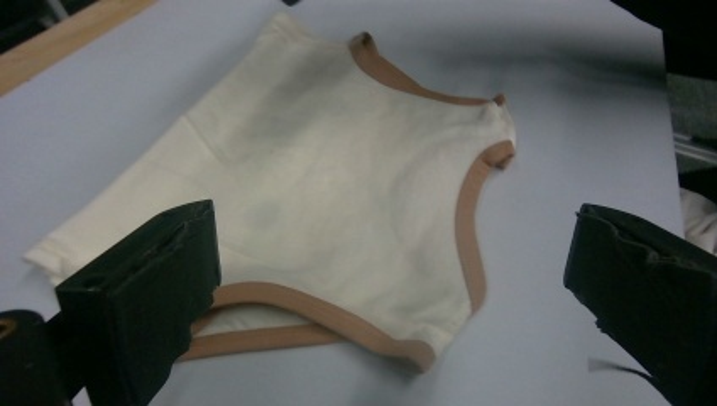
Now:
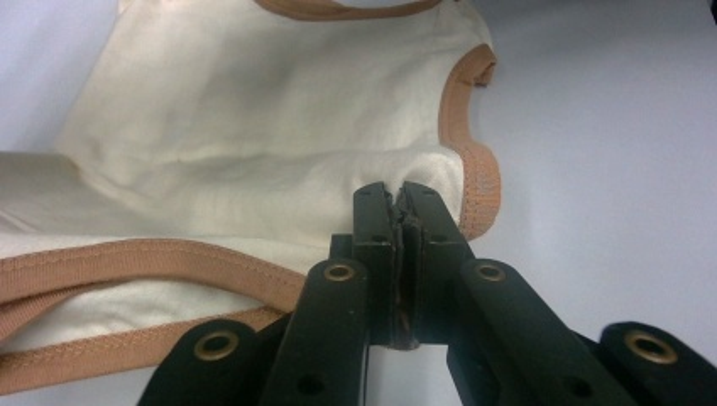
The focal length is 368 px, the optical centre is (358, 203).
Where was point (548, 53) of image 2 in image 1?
[554, 161]
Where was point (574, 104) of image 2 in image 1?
[563, 199]
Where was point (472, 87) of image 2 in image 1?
[492, 168]
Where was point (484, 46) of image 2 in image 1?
[508, 142]
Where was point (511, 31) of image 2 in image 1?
[532, 138]
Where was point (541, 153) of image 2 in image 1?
[532, 224]
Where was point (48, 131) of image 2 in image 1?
[181, 105]
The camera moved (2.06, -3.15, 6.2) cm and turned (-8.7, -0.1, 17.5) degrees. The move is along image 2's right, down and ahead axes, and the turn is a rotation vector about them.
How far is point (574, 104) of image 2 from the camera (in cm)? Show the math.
Same point in image 1: (563, 199)
Lens distortion: small
Corrected for the turn = (563, 199) rotated by (8.7, 0.1, -17.5) degrees = (550, 80)
Disparity in x = 550 − 574 = -24 px
Pixels from centre = 550 − 358 = 192 px
Depth = (focal length × move right − pixels from centre × move ahead) ÷ disparity = (368 × 2.06 − 192 × 6.2) ÷ (-24) = (758.08 − 1190.4) ÷ (-24) = -432.32 ÷ (-24) = 18.0 cm
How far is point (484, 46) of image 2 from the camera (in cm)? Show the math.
Same point in image 1: (508, 142)
Lens distortion: small
Corrected for the turn = (508, 142) rotated by (8.7, 0.1, -17.5) degrees = (481, 38)
Disparity in y = 38 − 46 = -8 px, too small to triangulate
Depth ≈ 17.8 cm
